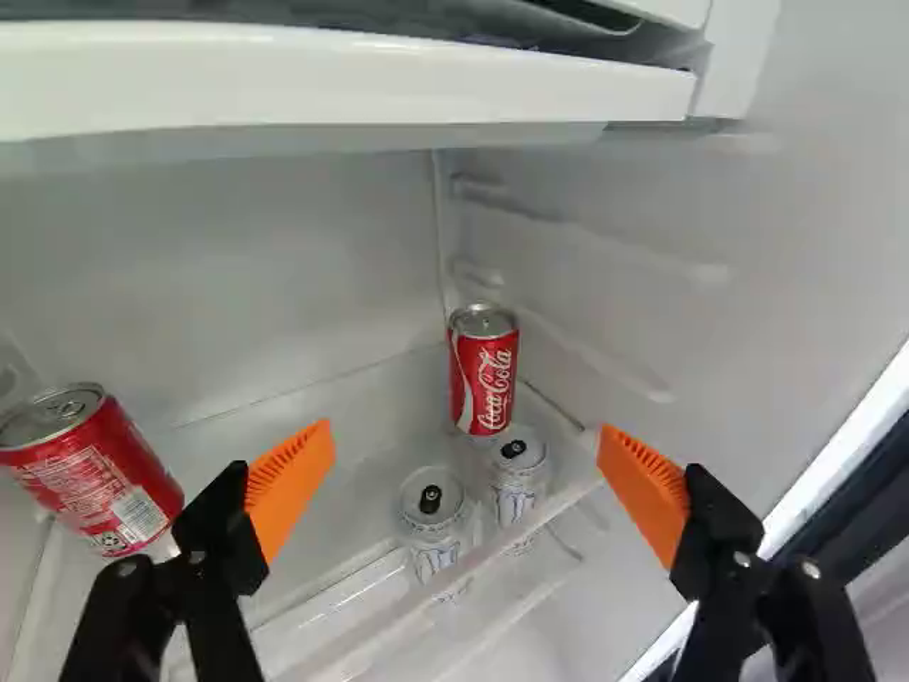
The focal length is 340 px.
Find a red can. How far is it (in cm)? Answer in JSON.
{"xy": [485, 374], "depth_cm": 26.0}
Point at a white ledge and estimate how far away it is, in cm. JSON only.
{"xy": [341, 78], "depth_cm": 6.9}
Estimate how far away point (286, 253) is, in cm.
31.5
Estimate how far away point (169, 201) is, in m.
0.258
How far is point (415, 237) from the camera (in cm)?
37.8
